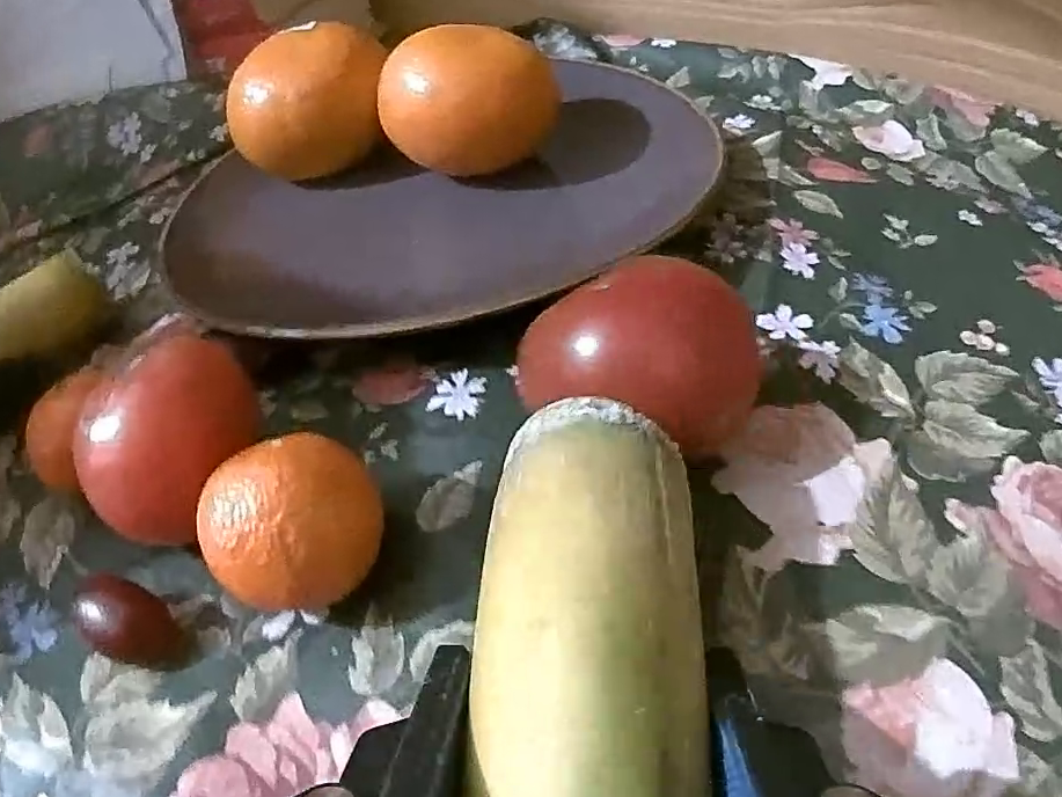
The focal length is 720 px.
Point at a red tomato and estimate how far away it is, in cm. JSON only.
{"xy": [659, 337], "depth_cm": 12.9}
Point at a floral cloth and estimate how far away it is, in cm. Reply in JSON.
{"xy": [1013, 536], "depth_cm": 14.0}
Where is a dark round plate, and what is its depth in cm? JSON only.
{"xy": [376, 249], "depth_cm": 21.3}
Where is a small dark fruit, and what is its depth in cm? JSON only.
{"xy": [119, 615], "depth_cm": 12.4}
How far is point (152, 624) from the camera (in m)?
0.13
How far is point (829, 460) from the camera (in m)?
0.16
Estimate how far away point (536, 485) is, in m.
0.11
